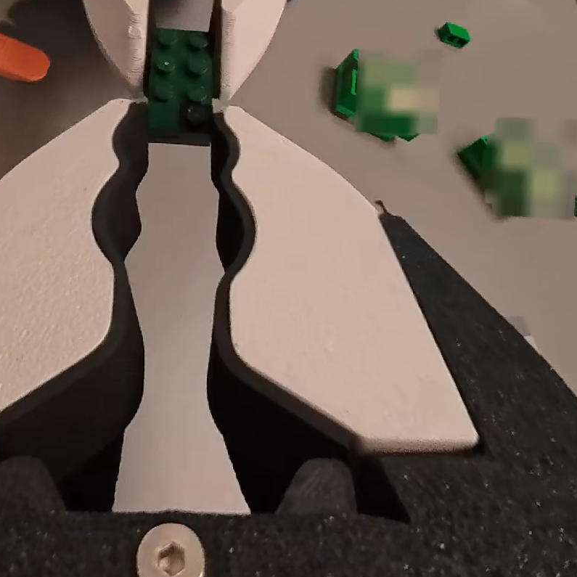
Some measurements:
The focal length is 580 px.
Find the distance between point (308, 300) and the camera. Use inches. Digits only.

3.3

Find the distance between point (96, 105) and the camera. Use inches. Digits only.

7.9

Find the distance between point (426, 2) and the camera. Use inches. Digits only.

14.3

